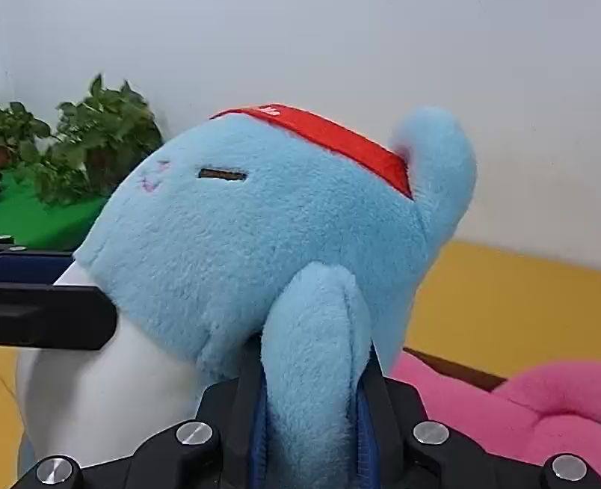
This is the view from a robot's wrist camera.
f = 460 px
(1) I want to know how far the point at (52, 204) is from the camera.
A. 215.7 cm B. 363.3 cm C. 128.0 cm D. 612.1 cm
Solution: C. 128.0 cm
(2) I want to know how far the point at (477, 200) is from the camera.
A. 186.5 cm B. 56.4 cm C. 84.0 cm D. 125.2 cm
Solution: C. 84.0 cm
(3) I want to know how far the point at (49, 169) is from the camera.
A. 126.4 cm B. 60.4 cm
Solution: A. 126.4 cm
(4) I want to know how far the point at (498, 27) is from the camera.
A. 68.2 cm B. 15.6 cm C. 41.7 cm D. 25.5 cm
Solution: A. 68.2 cm
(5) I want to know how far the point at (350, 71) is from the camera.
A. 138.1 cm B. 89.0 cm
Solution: B. 89.0 cm
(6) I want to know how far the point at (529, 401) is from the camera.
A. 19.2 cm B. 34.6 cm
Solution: B. 34.6 cm
